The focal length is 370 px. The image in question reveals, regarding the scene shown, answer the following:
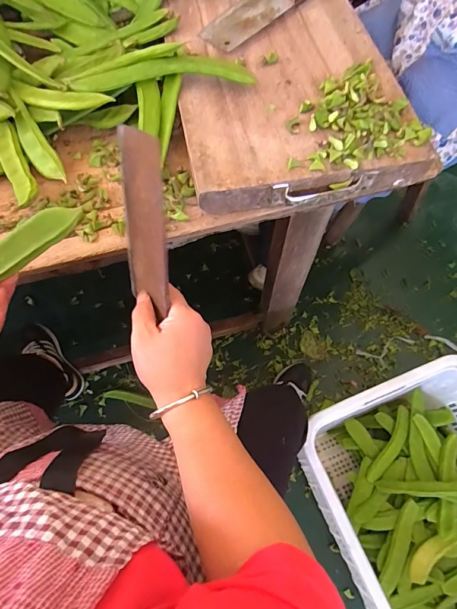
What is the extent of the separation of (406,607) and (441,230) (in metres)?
1.168

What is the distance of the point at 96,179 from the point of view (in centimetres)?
52.5

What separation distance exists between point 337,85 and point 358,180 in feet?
0.538

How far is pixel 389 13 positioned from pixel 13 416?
1.048 meters

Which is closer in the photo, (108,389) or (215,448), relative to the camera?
(215,448)

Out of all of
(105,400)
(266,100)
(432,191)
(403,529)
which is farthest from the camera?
(432,191)

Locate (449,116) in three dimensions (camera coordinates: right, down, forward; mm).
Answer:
(384, -328, 672)

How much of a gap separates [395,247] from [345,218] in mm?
287

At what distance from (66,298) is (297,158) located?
98.4 cm

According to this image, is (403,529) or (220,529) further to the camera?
(403,529)

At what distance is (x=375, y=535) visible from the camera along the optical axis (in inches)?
35.05

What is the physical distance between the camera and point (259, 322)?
1.108 m

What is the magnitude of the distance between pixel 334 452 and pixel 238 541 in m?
0.825

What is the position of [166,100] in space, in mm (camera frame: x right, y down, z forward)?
(-93, -297, 543)

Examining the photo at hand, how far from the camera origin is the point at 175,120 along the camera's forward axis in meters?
0.567

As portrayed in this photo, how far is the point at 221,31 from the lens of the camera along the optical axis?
61.5 centimetres

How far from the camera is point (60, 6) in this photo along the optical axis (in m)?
0.641

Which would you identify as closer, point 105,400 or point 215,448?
point 215,448

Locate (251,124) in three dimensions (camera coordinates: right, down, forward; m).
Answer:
(0.029, -0.247, 0.516)

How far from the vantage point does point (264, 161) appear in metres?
0.481

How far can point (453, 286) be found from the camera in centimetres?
129.1

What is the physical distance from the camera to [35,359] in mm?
900

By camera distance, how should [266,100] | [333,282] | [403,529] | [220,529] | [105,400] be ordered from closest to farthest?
[220,529], [266,100], [403,529], [105,400], [333,282]
